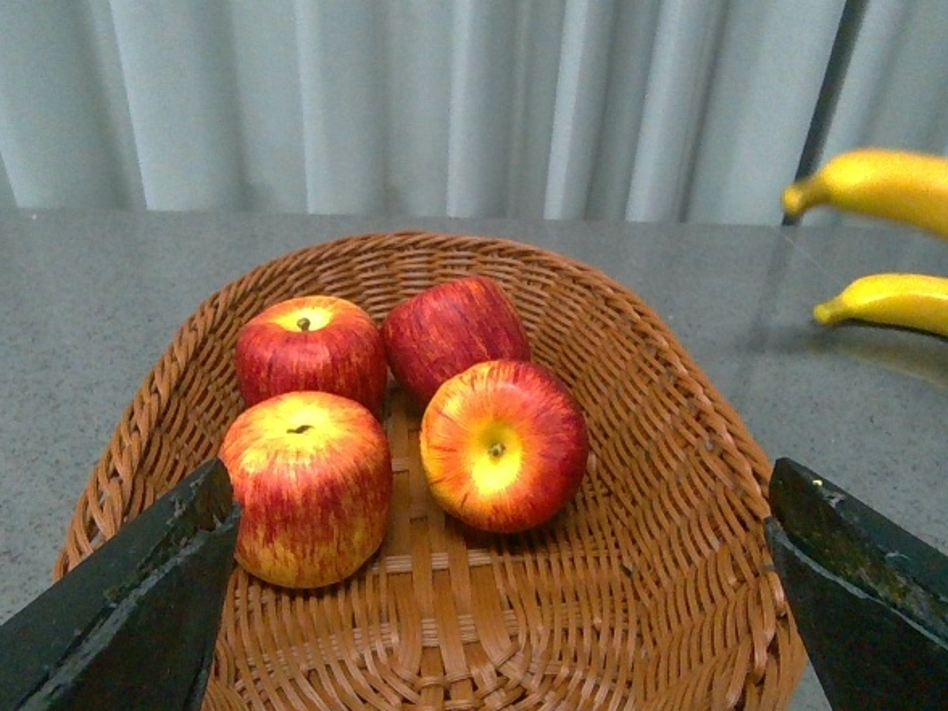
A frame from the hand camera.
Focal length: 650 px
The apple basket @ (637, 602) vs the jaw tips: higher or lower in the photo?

lower

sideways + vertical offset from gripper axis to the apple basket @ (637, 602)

right: 2.7 inches; down: 5.6 inches

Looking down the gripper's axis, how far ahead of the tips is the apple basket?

~3.3 inches

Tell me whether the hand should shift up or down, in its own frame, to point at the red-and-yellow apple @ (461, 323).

down

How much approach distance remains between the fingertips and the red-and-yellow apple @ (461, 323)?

~7.1 inches

